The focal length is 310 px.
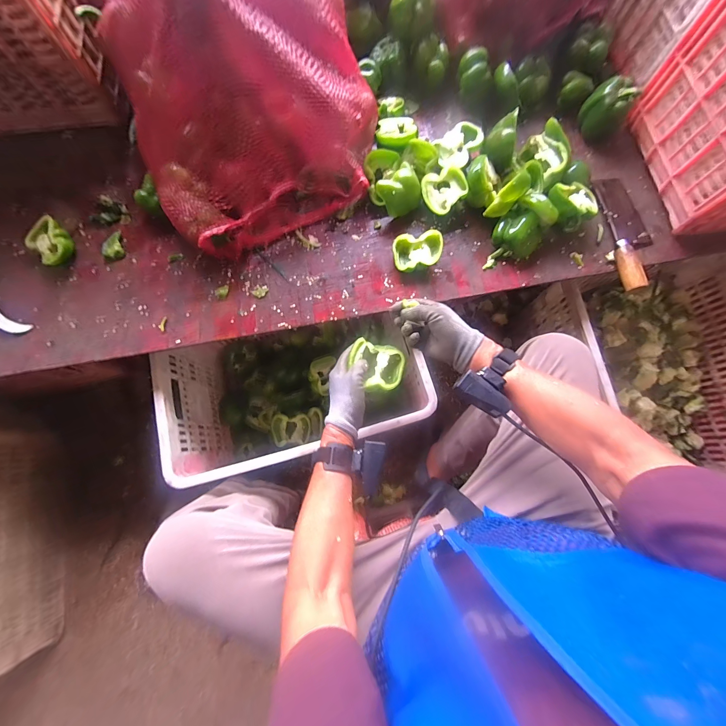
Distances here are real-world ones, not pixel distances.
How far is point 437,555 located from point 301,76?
0.670 meters

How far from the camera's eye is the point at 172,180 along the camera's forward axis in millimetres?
535

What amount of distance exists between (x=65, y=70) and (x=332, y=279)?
0.646 m

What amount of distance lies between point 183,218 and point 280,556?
0.547 meters

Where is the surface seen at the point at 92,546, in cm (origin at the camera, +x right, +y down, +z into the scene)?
(-71.1, 48.2, 82.2)

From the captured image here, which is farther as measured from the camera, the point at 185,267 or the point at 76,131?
the point at 76,131

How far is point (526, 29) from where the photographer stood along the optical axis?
0.620 metres

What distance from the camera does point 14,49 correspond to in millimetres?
562

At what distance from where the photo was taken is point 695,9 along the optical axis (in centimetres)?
52.6

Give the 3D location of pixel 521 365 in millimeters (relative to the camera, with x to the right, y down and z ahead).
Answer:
(210, 3, 414)

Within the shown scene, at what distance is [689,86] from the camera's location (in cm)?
53.0

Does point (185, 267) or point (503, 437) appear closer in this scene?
point (503, 437)

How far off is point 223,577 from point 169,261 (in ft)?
1.765

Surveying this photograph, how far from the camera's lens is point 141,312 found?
56.2 cm

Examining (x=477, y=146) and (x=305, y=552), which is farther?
(x=477, y=146)

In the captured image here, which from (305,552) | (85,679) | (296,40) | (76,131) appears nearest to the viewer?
(305,552)

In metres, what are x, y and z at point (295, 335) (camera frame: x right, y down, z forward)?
(-0.171, -0.068, 0.790)

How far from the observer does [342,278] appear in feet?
1.887

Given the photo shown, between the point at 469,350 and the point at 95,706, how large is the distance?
1251 millimetres

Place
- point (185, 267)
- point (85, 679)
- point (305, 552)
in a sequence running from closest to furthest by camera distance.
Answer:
1. point (305, 552)
2. point (185, 267)
3. point (85, 679)

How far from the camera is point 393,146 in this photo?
0.603m

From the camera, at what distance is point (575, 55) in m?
0.626

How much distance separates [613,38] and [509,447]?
36.03 inches
